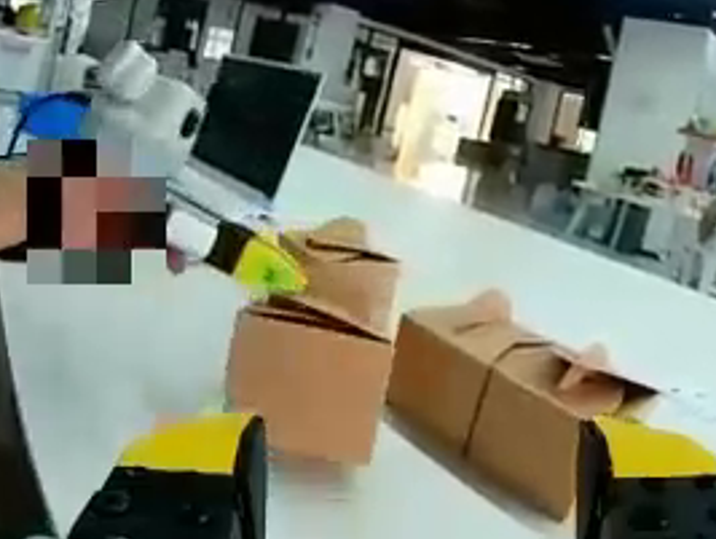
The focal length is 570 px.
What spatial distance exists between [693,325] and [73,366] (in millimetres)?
864

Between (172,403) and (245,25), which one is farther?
(245,25)

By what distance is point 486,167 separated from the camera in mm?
5023

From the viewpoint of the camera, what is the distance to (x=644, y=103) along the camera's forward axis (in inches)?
176.60

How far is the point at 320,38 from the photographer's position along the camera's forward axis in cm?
499.7

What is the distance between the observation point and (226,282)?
25.68 inches

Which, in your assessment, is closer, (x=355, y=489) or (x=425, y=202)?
(x=355, y=489)

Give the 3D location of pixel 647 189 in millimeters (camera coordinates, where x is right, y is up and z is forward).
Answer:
(1964, 493, 3453)

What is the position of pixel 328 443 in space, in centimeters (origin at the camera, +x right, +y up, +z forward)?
(-2.0, -10.7, 33.5)

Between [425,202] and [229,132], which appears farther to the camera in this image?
[425,202]

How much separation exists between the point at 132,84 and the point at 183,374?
23.3 cm

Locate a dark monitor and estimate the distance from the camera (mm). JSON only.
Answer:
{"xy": [248, 130], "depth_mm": 983}

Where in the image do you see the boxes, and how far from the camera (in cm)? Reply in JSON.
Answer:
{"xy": [526, 406], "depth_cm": 36.2}

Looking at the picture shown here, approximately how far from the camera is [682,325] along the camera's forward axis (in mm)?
805

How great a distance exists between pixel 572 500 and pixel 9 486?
418 millimetres

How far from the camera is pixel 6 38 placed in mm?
1831

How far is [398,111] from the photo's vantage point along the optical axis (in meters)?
5.074

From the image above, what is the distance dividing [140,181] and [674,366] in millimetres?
647

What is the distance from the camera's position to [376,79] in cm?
502.0
